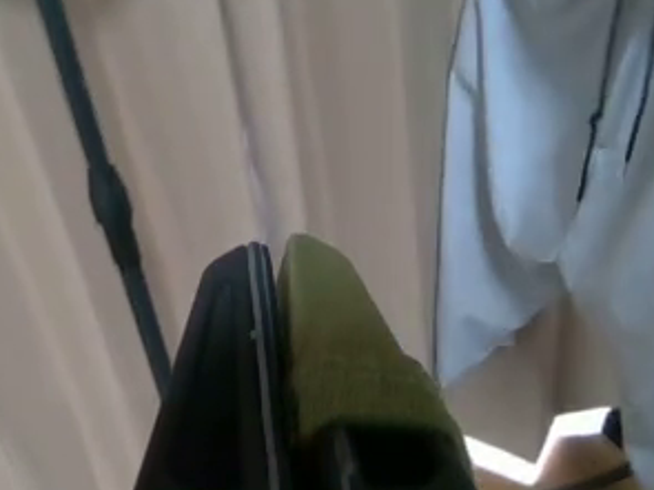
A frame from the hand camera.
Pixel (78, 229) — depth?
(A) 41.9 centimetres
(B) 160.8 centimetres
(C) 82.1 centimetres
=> (C) 82.1 centimetres
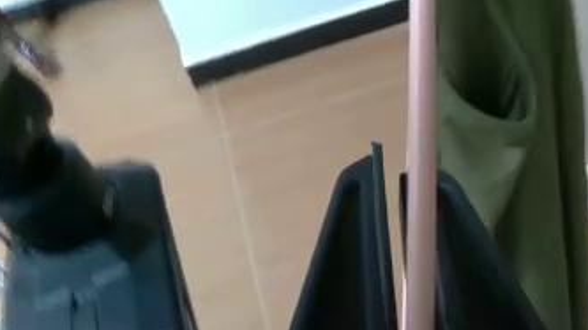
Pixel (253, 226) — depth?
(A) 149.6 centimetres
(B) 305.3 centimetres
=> (A) 149.6 centimetres
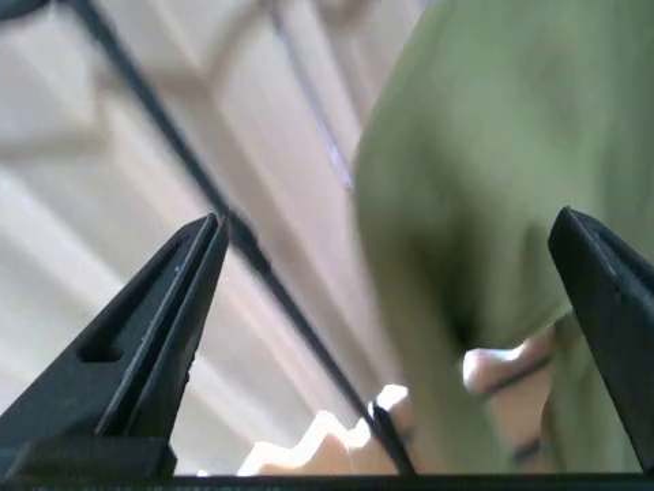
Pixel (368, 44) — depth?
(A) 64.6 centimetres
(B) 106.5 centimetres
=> (A) 64.6 centimetres
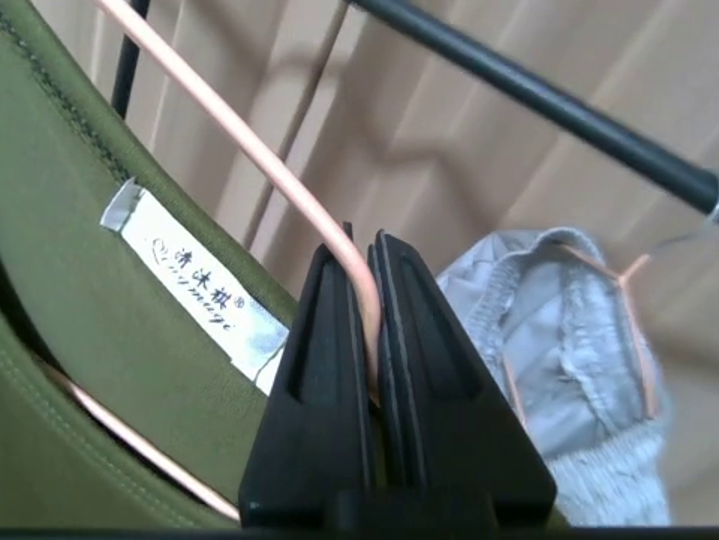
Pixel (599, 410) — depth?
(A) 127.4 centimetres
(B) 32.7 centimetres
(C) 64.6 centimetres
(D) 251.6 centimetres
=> (B) 32.7 centimetres
